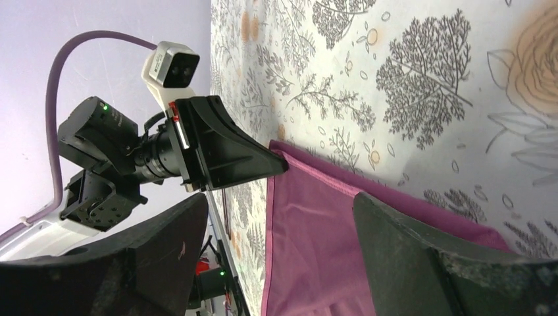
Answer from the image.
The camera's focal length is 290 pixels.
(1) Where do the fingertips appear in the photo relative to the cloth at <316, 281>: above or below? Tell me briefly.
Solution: The fingertips appear above the cloth at <316, 281> in the photo.
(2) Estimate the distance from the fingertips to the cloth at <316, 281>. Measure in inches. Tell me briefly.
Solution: I'd put it at 5.5 inches.
